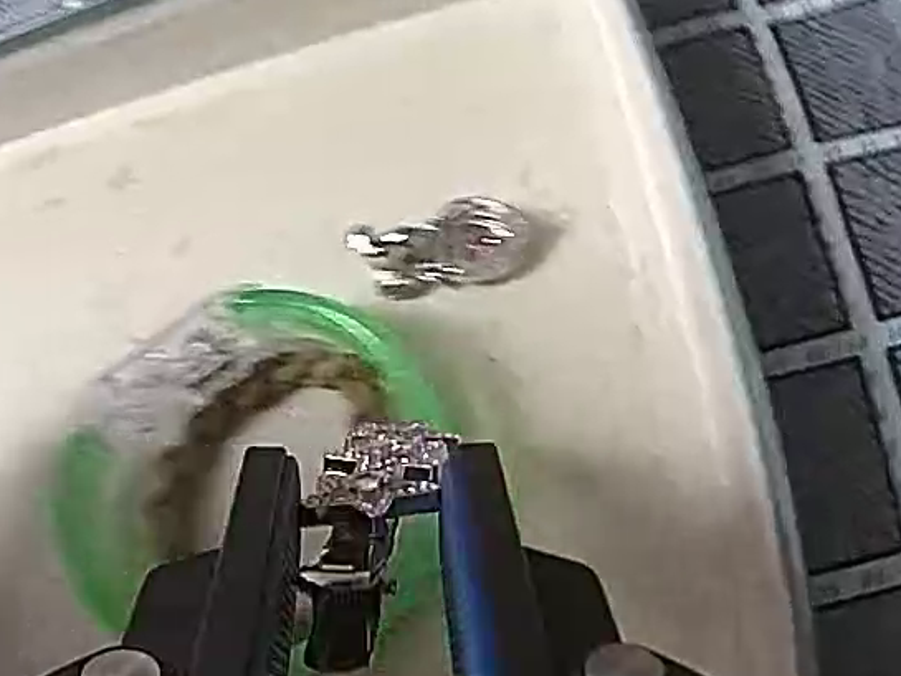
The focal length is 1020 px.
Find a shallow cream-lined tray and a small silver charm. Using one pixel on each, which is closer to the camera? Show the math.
Shallow cream-lined tray: pixel (53, 197), depth: about 26.1 cm
Small silver charm: pixel (475, 242), depth: about 20.2 cm
Comparison: 20.2 < 26.1
Closer to the camera: small silver charm
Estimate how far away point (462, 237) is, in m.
0.203
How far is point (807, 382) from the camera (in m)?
0.168
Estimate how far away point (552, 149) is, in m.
0.217
